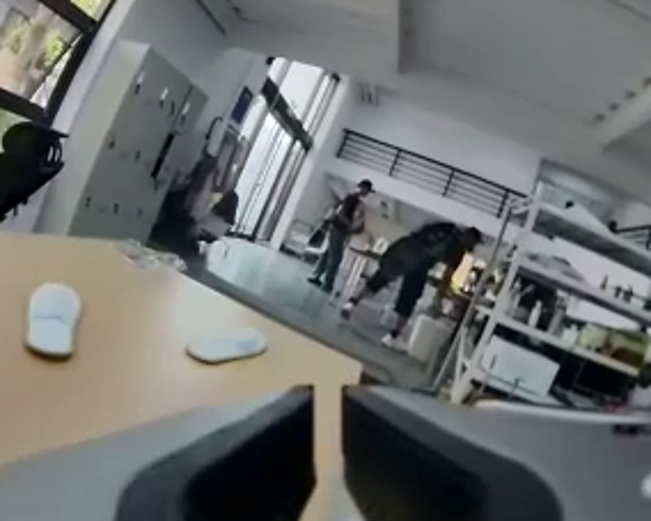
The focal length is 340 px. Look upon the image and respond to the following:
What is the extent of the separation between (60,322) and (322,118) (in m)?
4.305

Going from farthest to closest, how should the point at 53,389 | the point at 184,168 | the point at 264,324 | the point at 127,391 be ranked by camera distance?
the point at 184,168 → the point at 264,324 → the point at 127,391 → the point at 53,389

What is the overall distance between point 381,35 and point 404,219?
7.562ft

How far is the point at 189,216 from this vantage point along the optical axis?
3.387m

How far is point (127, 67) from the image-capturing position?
1958mm

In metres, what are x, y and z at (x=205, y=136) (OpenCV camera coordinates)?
(-1.256, -1.278, 3.294)

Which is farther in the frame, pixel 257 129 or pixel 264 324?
pixel 257 129

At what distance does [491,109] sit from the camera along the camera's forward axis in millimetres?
2625

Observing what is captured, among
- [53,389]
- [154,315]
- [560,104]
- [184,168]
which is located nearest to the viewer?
[53,389]

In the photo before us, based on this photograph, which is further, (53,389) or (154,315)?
(154,315)

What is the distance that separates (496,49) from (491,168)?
2.190m

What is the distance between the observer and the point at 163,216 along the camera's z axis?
333.9 cm

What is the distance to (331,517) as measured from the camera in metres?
0.401

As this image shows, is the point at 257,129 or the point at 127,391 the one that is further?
the point at 257,129

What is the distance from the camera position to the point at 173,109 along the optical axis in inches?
95.75

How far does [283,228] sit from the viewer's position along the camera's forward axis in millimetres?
4503

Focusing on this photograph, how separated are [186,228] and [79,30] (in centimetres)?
210.4

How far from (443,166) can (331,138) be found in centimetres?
150.5

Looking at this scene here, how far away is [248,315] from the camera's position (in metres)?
1.067

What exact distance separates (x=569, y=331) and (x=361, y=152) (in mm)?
3186

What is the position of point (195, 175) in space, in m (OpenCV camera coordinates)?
(-1.340, -0.862, 3.325)

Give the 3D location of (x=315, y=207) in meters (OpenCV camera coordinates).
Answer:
(-0.134, -0.701, 4.520)

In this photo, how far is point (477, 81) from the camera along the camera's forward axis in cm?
261.5
